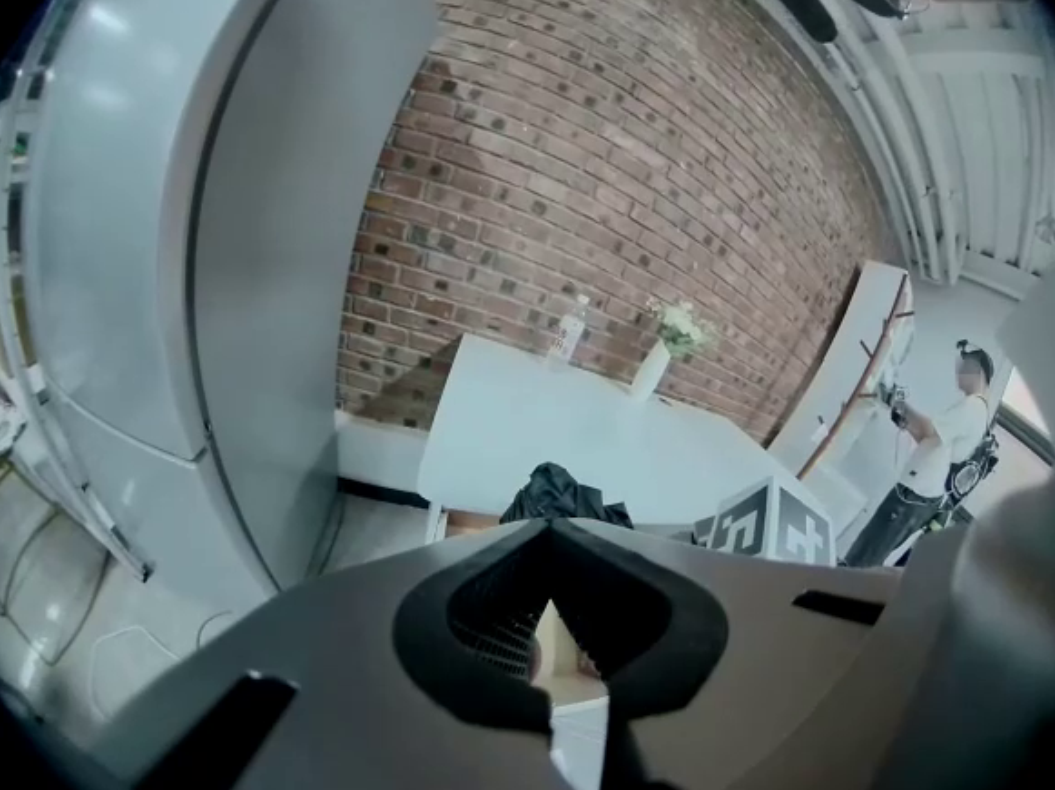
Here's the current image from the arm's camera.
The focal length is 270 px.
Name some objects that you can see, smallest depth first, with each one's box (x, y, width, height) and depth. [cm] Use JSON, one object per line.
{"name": "black plastic bag", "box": [499, 463, 135, 65], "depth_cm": 20.0}
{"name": "clear plastic bottle", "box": [547, 294, 43, 71], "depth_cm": 70.4}
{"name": "white vase with flowers", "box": [630, 298, 84, 103], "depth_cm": 71.4}

